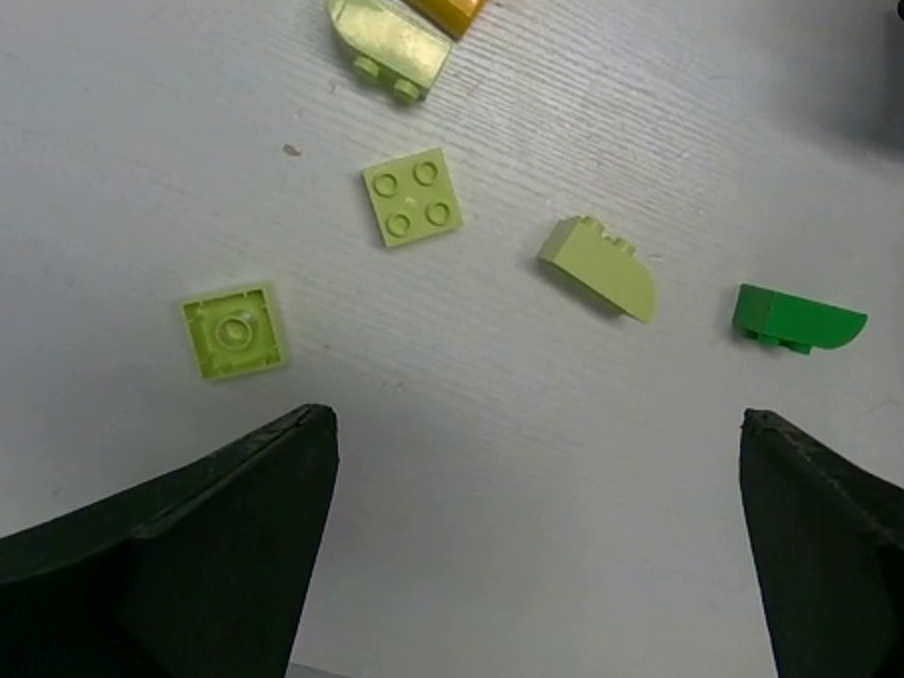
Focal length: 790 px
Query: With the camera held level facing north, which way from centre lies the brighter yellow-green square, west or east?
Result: west
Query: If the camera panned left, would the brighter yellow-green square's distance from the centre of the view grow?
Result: no
